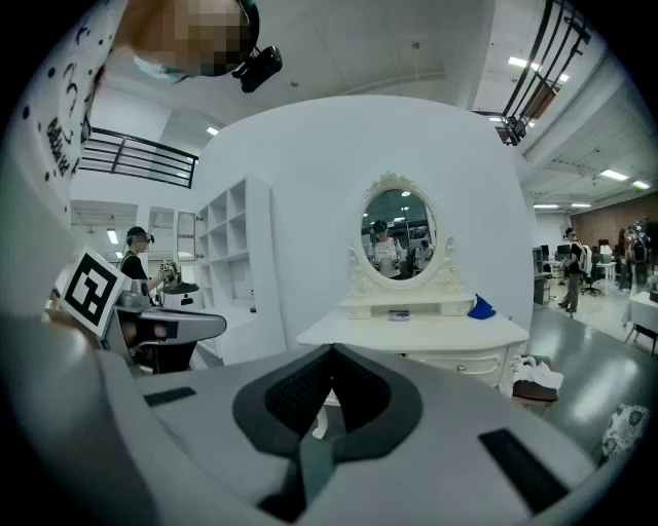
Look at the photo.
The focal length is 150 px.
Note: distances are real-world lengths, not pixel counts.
Operator: how far between the spot at pixel (x=192, y=201) and the spot at pixel (x=221, y=202)
Roughly is fine.
Robot: 1.7 metres
Operator: What's the depth to the spot at pixel (x=192, y=201)? Roughly is fine.
Robot: 2.2 metres
Operator: Guess how far the spot at pixel (x=465, y=223) is from the lens. Roughly is fine.
Robot: 0.7 metres
Operator: Need to know the nearer one: the spot at pixel (x=399, y=150) or the spot at pixel (x=277, y=232).
Robot: the spot at pixel (x=399, y=150)
Operator: Which is nearest the camera out of the spot at pixel (x=288, y=343) and the spot at pixel (x=317, y=142)?
Robot: the spot at pixel (x=317, y=142)
Operator: Tell me the distance between the spot at pixel (x=277, y=232) and the spot at pixel (x=399, y=150). Roughly is fine.
Robot: 1.1 metres
Operator: the spot at pixel (x=221, y=202) further than 2 metres from cam
True or false?
Robot: false
